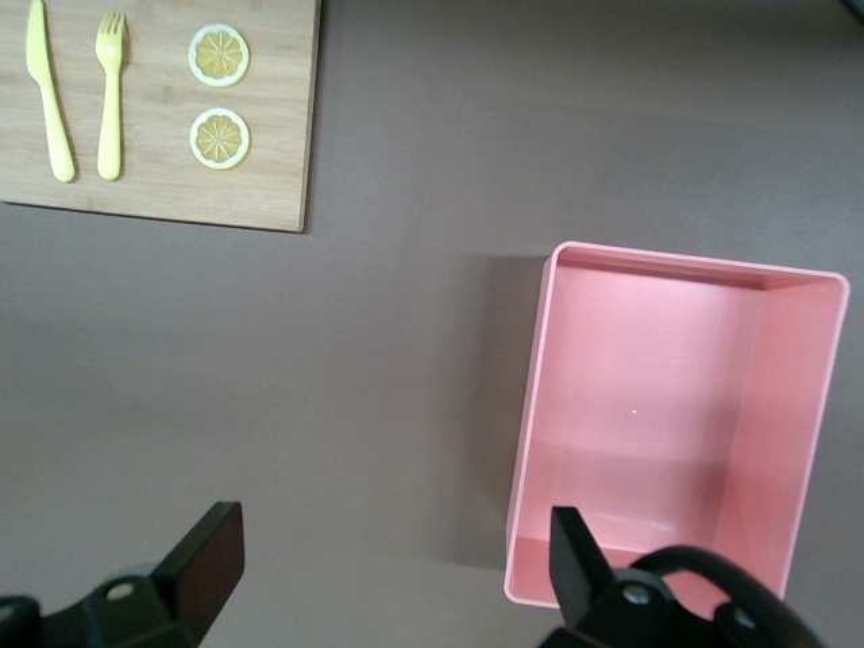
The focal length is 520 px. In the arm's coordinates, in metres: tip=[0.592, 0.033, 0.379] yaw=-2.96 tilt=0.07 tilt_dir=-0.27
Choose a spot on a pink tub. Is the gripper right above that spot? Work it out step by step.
Pink tub: at (679, 377)
Where the gripper would land: (443, 352)
Error right in the picture ≈ 0.239 m
Error up in the picture ≈ -0.028 m
Picture right, in the arm's axes = (cos(yaw), sin(yaw)) = (cos(-2.96), sin(-2.96)) = (-0.984, -0.181)
Picture up, in the arm's axes = (-sin(yaw), cos(yaw)) = (0.181, -0.984)
Move = error right * picture right + error up * picture up = 0.239 * (-0.984, -0.181) + (-0.028) * (0.181, -0.984) = (-0.240, -0.016) m
Goal = tip + move = (0.592, 0.033) + (-0.240, -0.016) = (0.352, 0.017) m
Length of the move = sqrt((-0.240)^2 + (-0.016)^2) = 0.241 m
Lined up (within 0.02 m)? 0.241 >= 0.02, so no
